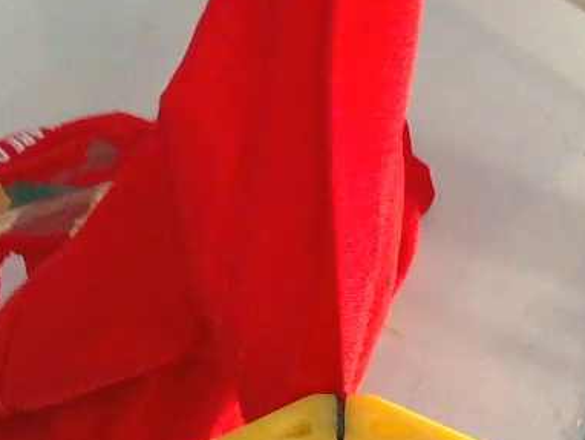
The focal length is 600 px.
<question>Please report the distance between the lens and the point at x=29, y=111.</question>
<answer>38.2 centimeters or so.</answer>
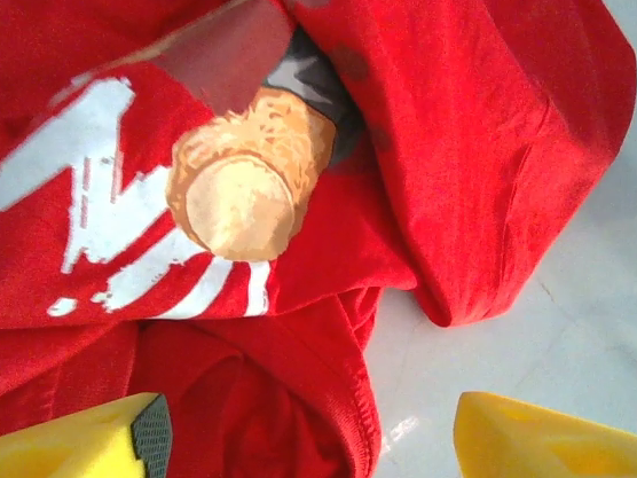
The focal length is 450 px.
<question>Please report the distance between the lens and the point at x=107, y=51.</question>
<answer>16.2 centimeters or so.</answer>
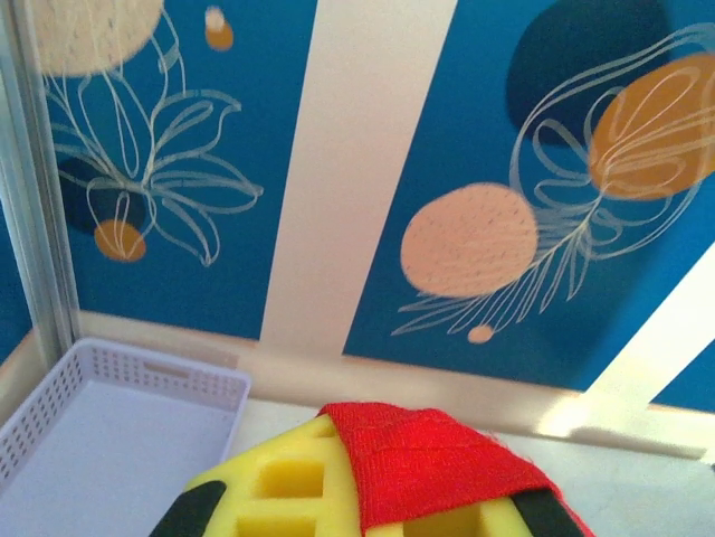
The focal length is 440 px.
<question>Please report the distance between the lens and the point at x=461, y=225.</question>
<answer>53.2 centimeters or so.</answer>
